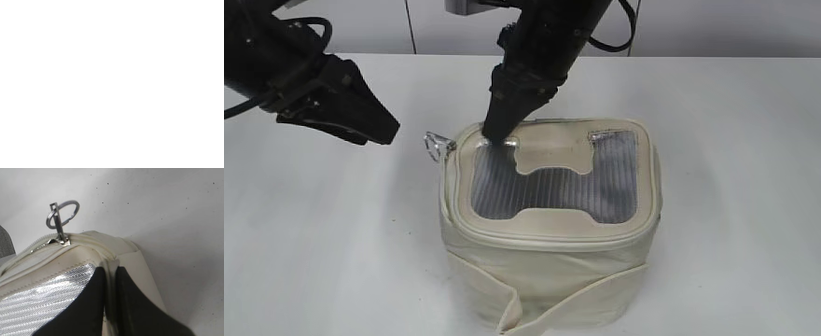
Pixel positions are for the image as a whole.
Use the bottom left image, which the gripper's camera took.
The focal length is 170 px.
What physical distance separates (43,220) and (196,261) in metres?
0.24

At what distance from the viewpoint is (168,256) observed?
0.22 metres

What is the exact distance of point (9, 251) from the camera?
0.32 metres

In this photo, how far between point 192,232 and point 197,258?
0.103 ft

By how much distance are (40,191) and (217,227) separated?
0.880ft

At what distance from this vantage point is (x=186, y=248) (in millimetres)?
210

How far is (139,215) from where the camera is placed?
230 millimetres

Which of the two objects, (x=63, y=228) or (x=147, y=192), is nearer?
(x=147, y=192)

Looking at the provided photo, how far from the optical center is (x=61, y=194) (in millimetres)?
277

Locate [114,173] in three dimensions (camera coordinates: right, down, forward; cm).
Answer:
(0.2, -10.1, 24.3)

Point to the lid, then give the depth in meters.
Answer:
(111,273), 0.109 meters

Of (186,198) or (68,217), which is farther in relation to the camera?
(68,217)

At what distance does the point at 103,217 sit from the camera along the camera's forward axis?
0.823 ft

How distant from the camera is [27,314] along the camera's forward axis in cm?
15.6

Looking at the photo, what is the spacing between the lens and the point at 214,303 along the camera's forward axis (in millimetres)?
200

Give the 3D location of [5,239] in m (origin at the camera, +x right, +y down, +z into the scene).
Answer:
(-0.199, -0.011, 0.322)

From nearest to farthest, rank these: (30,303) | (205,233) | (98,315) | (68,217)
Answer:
(98,315), (30,303), (205,233), (68,217)

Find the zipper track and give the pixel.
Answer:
(35, 243)
